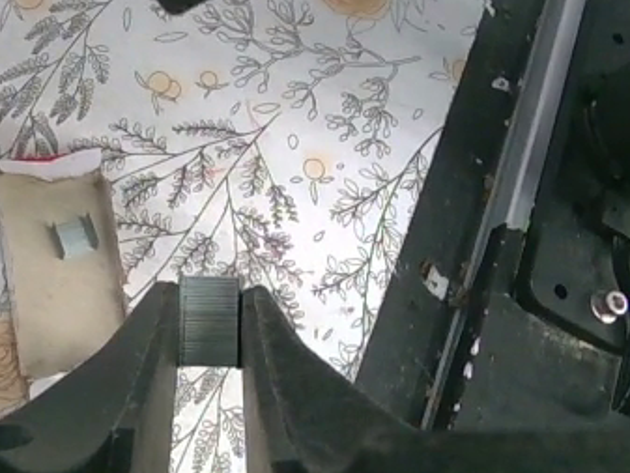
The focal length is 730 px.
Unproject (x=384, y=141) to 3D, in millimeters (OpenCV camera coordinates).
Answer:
(28, -40, 309)

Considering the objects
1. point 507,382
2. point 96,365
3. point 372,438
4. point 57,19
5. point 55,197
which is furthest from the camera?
point 507,382

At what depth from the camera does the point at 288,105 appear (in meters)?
0.30

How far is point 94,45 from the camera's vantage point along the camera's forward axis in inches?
10.62

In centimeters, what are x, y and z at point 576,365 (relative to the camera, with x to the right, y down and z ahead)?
(10.4, 5.2, 30.8)

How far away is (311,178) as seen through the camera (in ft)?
0.95

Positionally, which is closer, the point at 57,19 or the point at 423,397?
the point at 57,19

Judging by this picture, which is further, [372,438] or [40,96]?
[40,96]

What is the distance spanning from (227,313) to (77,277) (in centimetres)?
11.5

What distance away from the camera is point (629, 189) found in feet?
1.09

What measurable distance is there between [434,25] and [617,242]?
0.407ft

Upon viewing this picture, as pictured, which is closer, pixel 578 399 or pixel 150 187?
pixel 150 187

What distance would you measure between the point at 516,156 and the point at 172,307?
24.4 cm

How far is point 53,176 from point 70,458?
19.4cm

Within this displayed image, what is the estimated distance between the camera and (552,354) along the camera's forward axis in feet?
1.00

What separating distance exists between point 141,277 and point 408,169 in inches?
4.82

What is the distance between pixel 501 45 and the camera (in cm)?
35.9

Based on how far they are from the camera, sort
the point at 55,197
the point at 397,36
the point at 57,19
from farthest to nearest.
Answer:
the point at 397,36 → the point at 57,19 → the point at 55,197

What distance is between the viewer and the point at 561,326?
310 millimetres

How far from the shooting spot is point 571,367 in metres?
0.31

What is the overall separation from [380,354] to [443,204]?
0.08 metres

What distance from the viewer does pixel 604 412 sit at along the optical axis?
0.30 meters

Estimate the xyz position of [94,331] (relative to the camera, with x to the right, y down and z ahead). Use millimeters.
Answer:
(-74, 32, 238)
